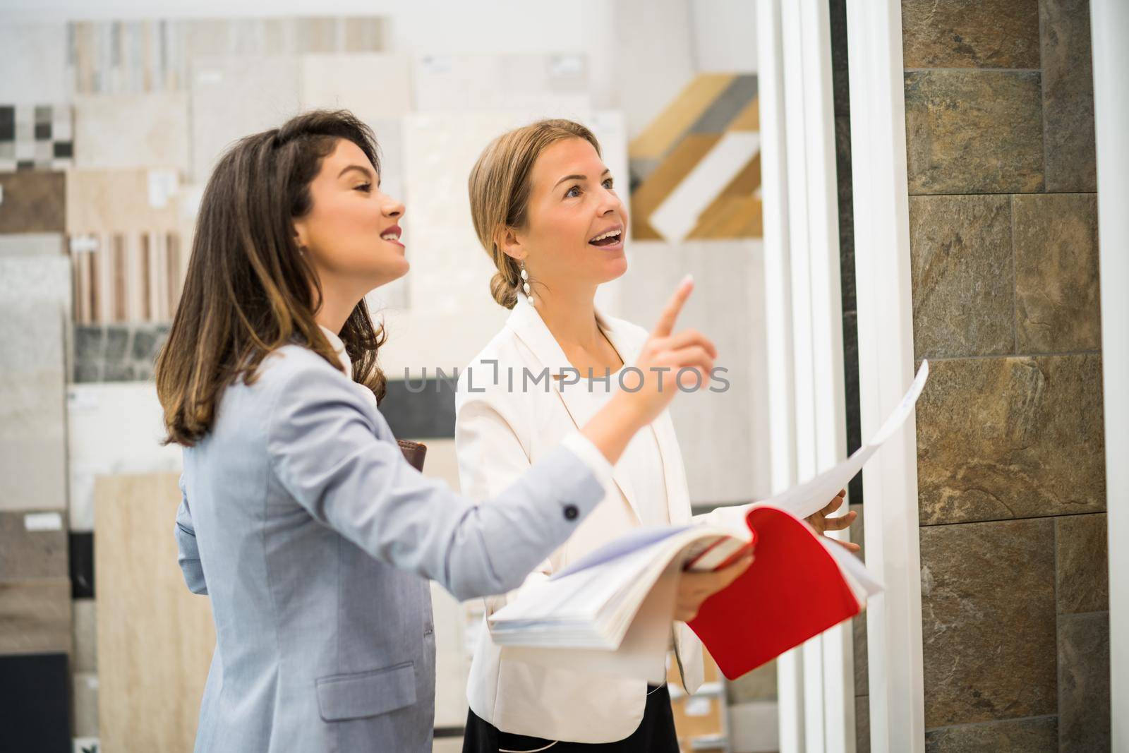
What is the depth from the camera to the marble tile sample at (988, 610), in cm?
139.6
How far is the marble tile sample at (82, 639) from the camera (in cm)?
280.9
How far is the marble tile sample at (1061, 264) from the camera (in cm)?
139.0
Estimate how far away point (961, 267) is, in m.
1.386
